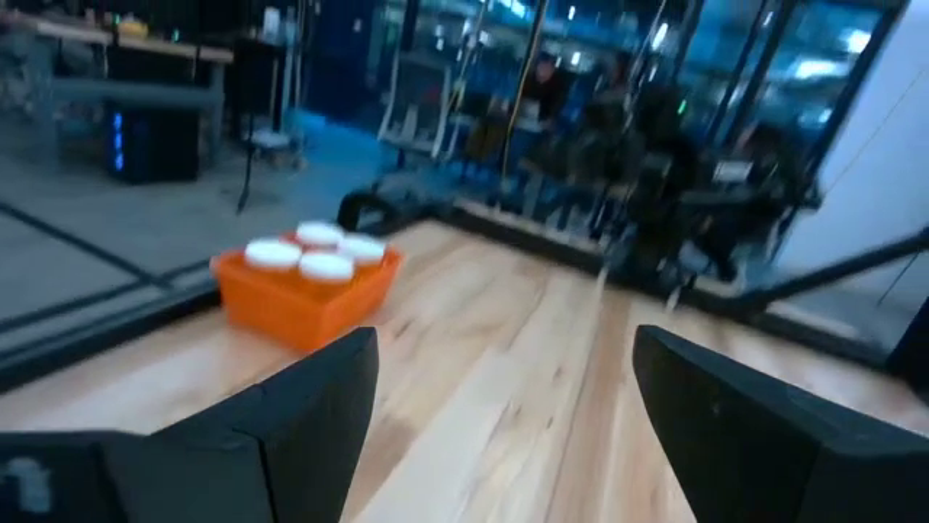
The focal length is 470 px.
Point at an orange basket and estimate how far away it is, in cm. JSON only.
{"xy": [298, 311], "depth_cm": 37.7}
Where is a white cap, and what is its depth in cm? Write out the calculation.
Pixel: (324, 268)
Endpoints: (299, 263), (353, 271)
Span in pixels = √((353 - 299)² + (271 - 263)²) = 55 px
Real span ≈ 4.5 cm
Depth = focal length · real span / span in pixels = 470 · 4.5 / 55 = 38.5 cm
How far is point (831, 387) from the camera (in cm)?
56.4
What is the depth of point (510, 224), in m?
0.824
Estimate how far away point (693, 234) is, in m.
0.679
